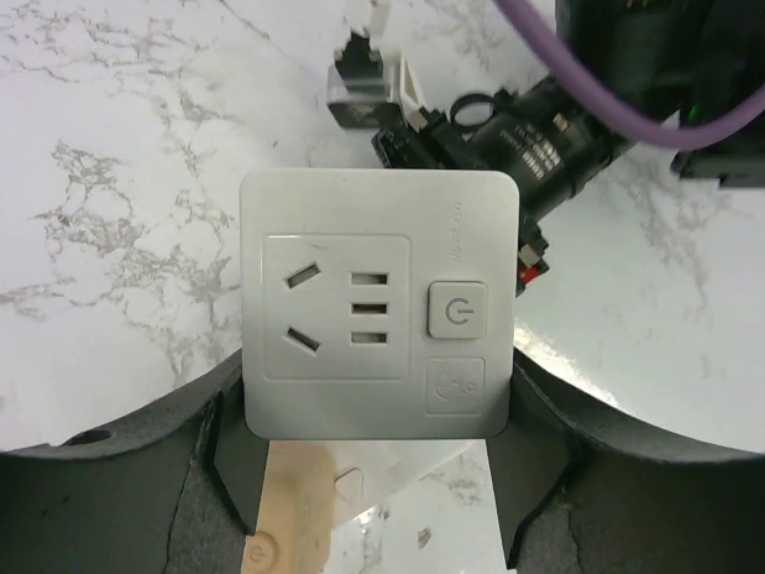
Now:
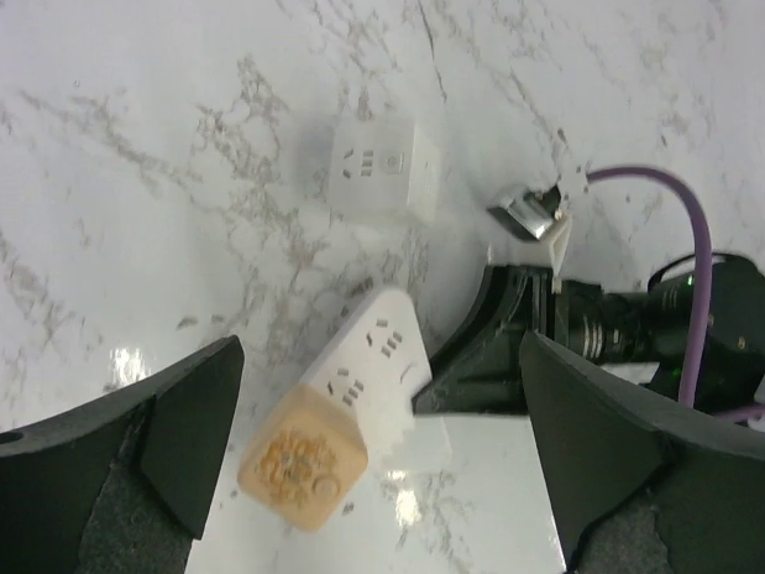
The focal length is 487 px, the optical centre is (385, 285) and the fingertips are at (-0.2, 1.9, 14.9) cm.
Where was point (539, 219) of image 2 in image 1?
[374, 80]
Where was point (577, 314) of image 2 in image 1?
[493, 136]
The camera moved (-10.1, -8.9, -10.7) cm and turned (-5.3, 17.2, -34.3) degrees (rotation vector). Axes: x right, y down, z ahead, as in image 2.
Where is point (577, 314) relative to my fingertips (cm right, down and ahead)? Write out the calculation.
Match in image 1: (493, 136)
Lens distortion: small
Without the rotation = (493, 136) rotated by (5.3, -17.2, 34.3) degrees = (431, 140)
Shift in y = 140 - 314 = -174 px
Pixels from centre = 140 - 285 = -145 px
Depth = (focal length · move down - pixels from centre · move ahead) / shift = (487 · (-8.9) - (-145) · (-10.7)) / (-174) = (-4334.3 - 1551.5) / (-174) = -5885.8 / (-174) = 33.8 cm
Right of the camera ≈ 13.5 cm
Down from the camera ≈ 2.1 cm
From the fingertips = (right, down, depth) - fingertips = (13.5, 2.1, 33.8) - (-0.2, 1.9, 14.9) = (13.7, 0.2, 18.9) cm
Would the fingertips close on that exact spot? no
